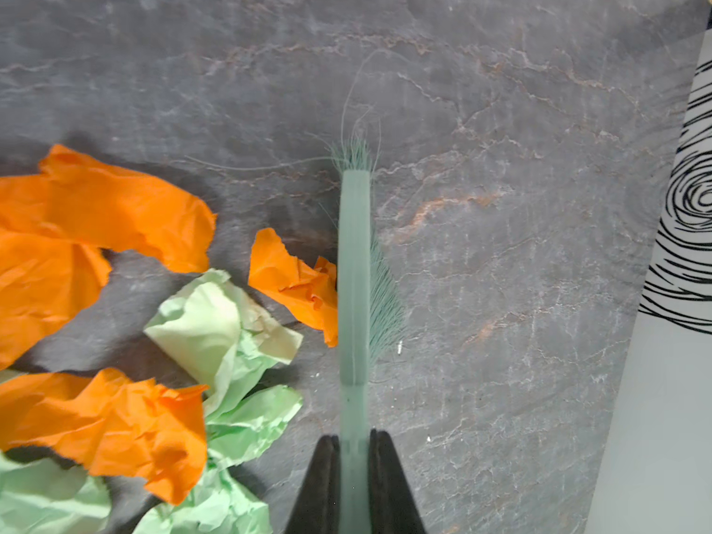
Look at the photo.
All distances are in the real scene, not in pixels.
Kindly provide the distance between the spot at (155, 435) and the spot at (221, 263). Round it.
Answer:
8 cm
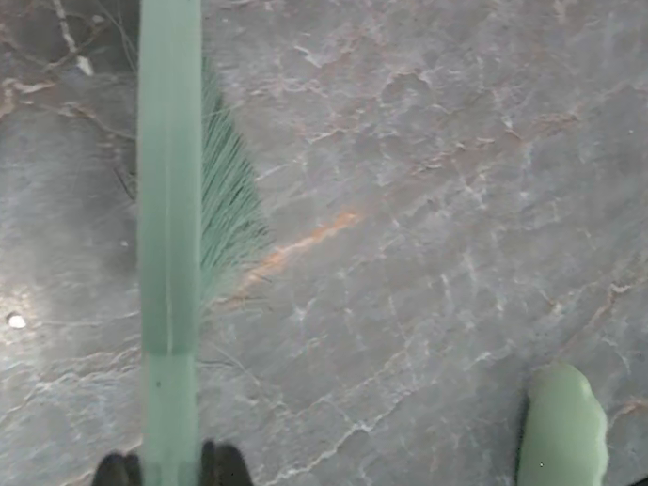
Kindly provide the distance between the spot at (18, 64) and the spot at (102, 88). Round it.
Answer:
3 cm
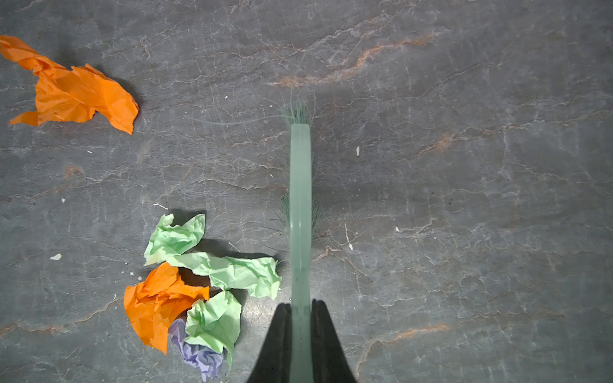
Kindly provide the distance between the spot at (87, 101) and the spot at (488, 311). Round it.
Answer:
44 cm
